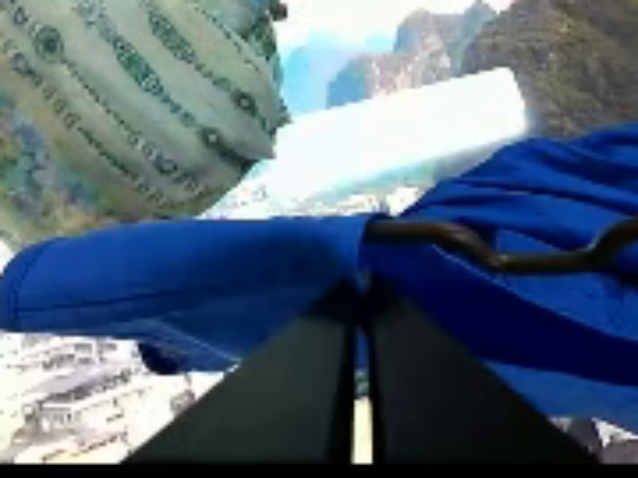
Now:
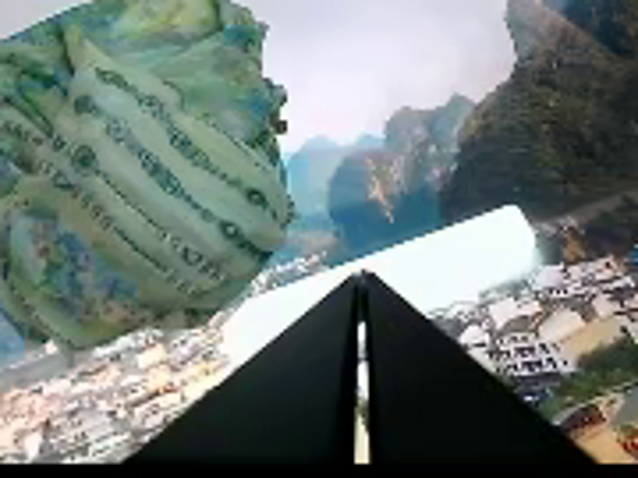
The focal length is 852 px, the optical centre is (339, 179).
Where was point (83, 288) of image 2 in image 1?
[41, 189]
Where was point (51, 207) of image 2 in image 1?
[8, 93]
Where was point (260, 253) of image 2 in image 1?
[243, 161]
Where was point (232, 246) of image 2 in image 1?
[212, 154]
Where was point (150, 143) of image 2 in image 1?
[127, 29]
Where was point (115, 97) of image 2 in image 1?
out of view
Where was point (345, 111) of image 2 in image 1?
[355, 2]
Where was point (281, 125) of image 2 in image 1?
[281, 10]
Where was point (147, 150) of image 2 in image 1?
[122, 38]
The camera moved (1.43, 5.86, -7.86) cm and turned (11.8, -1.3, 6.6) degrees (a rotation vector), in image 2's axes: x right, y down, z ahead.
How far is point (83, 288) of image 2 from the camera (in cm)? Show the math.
Match in image 1: (41, 189)
Lens distortion: small
Without the rotation = (41, 189) rotated by (-11.8, 1.3, -6.6) degrees = (68, 401)
Disparity in y = 401 - 288 = 113 px
Pixels from centre = 401 - 179 = 222 px
Depth = (focal length · move down - pixels from centre · move ahead) / disparity = (852 · 5.86 - 222 · (-7.86)) / 113 = (4992.72 - (-1744.92)) / 113 = 6737.64 / 113 = 59.6 cm
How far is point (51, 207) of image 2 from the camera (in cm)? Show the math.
Match in image 1: (8, 93)
Lens distortion: small
Without the rotation = (8, 93) rotated by (-11.8, 1.3, -6.6) degrees = (31, 306)
Disparity in y = 306 - 207 = 99 px
Pixels from centre = 306 - 179 = 127 px
Depth = (focal length · move down - pixels from centre · move ahead) / disparity = (852 · 5.86 - 127 · (-7.86)) / 99 = (4992.72 - (-998.22)) / 99 = 5990.94 / 99 = 60.5 cm
